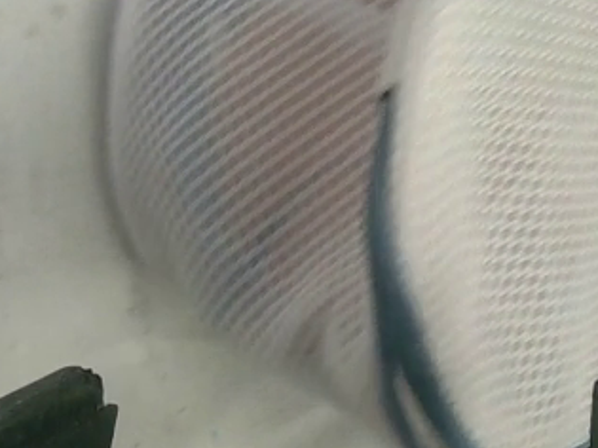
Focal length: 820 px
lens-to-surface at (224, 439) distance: 12.0 inches
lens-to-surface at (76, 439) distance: 5.3 inches
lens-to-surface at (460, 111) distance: 6.8 inches
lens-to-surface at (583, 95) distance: 7.9 inches
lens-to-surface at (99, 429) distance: 5.7 inches
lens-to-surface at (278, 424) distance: 12.8 inches
